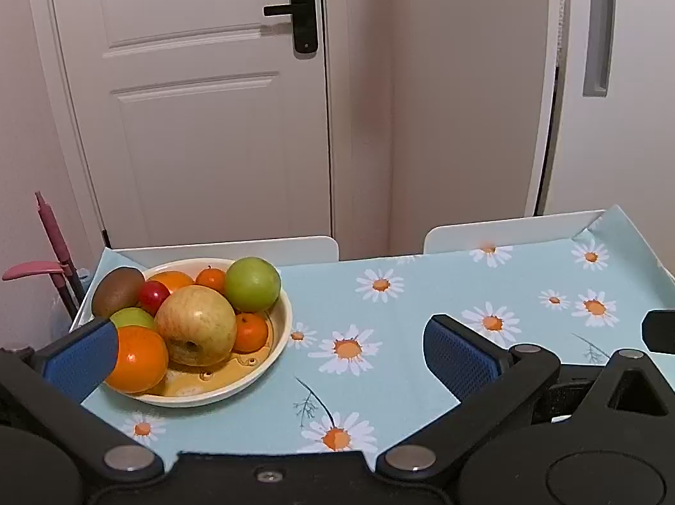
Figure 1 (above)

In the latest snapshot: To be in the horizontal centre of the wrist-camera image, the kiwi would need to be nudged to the right.
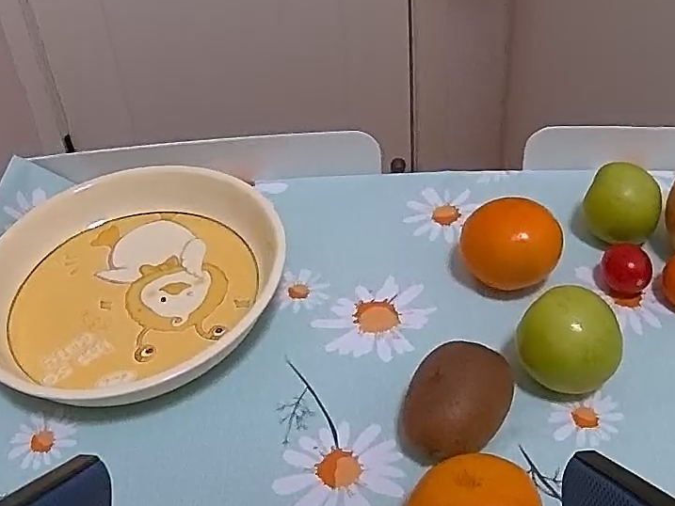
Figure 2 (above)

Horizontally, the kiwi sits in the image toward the right.
